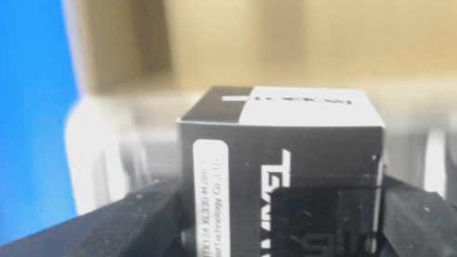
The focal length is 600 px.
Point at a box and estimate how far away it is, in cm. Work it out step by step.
Pixel: (280, 193)
Opposite edges: (184, 215), (377, 220)
Size in pixels = sqrt((377 - 184)**2 + (220 - 215)**2) = 193 px
Actual size ~ 4.4 cm
Depth = focal length * actual size / size in pixels = 600 * 4.4 / 193 = 13.7 cm
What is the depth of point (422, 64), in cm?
34.3
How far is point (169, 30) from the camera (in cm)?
36.8
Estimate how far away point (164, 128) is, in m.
0.341
